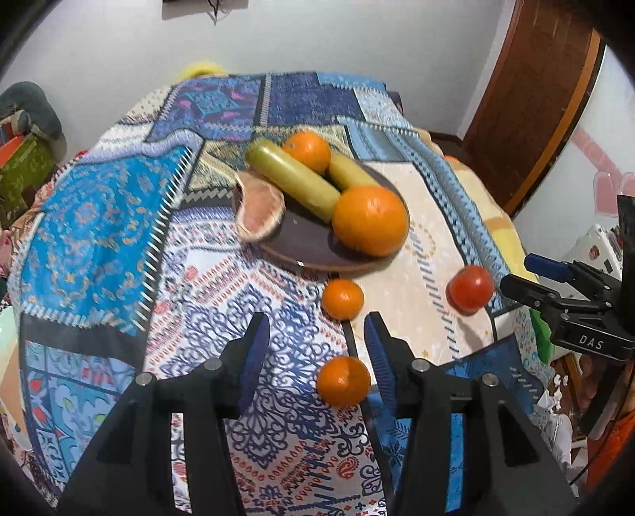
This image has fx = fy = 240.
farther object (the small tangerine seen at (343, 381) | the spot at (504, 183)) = the spot at (504, 183)
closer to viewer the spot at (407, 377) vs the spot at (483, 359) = the spot at (407, 377)
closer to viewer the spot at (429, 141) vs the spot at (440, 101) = the spot at (429, 141)
